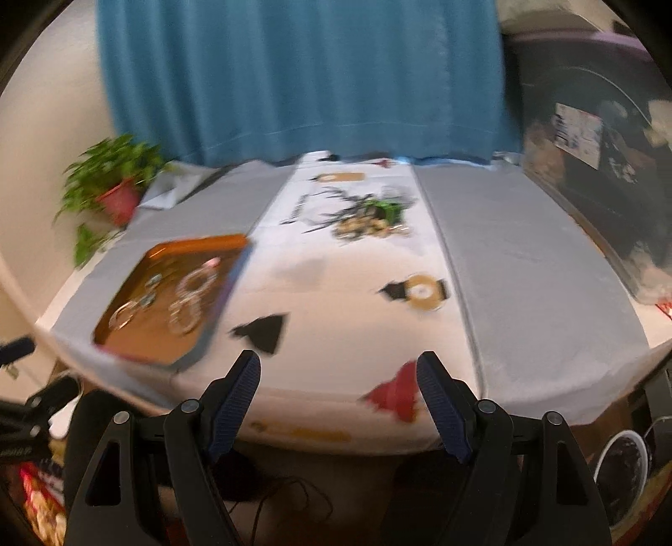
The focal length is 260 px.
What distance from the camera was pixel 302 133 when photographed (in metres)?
0.652

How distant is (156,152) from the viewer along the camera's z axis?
1.820ft

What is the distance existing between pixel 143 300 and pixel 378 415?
0.388 meters

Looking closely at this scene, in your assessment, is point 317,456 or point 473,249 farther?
point 317,456

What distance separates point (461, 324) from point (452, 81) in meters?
0.604

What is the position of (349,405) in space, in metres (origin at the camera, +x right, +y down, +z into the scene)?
(0.011, 0.105, 0.208)

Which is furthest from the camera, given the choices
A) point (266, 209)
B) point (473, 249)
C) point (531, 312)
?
point (266, 209)

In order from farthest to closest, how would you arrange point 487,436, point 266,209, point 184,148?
point 184,148 → point 266,209 → point 487,436

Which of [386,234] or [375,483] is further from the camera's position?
[375,483]

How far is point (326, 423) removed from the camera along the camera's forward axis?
213 millimetres

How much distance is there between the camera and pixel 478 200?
0.450 m

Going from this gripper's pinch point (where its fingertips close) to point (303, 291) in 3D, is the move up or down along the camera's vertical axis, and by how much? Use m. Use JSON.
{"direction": "up", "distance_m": 0.027}

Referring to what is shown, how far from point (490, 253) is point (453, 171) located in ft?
1.148

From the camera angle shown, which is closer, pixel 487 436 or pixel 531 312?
pixel 487 436

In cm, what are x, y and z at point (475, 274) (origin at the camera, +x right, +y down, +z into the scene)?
(18.0, -1.3, 30.3)

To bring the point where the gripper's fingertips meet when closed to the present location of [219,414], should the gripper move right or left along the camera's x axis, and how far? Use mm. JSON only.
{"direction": "left", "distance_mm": 39}

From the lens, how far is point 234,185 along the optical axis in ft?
2.125

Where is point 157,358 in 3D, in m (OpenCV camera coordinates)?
(-0.222, 0.092, 0.255)

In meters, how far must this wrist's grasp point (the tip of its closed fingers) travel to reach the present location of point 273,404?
0.130

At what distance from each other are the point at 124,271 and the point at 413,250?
1.855ft

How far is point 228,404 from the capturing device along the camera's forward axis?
0.250 feet

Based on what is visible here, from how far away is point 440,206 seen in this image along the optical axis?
438mm

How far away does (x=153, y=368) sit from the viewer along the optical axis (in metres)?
0.242

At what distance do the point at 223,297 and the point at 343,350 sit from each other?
17.4 cm

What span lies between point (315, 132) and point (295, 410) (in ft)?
2.322

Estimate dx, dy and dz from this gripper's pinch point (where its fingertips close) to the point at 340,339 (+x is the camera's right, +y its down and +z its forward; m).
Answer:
(0.003, 0.020, 0.128)

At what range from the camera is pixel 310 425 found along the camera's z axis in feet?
0.716
